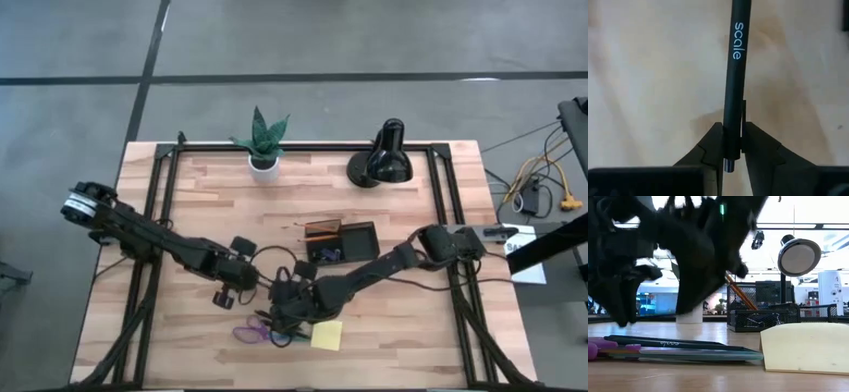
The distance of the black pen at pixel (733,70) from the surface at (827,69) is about 7 cm.
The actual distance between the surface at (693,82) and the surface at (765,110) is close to 6 cm.
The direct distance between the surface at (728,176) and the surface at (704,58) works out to 9 cm.
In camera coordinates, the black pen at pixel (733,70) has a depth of 9 cm.
